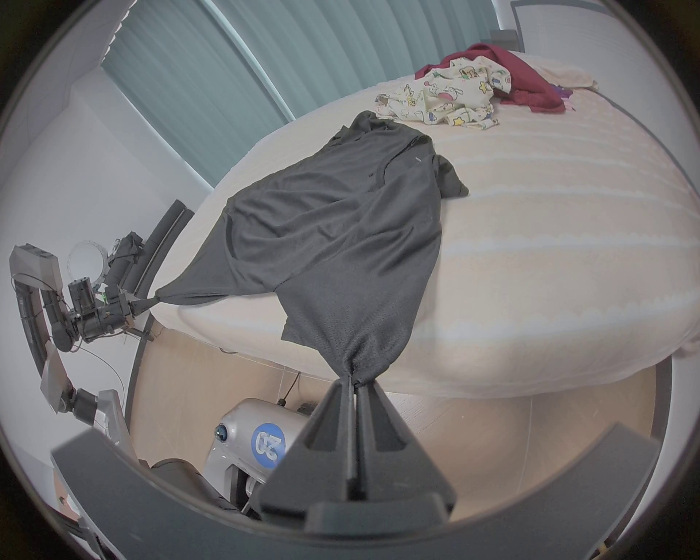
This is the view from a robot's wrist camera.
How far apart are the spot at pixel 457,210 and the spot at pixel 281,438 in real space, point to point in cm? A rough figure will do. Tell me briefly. Best guess: 48 cm.
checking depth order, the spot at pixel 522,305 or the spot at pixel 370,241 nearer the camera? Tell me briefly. The spot at pixel 522,305, it seems.
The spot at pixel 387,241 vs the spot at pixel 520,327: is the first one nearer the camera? no
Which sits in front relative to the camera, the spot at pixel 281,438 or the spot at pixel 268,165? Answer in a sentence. The spot at pixel 281,438 is nearer.
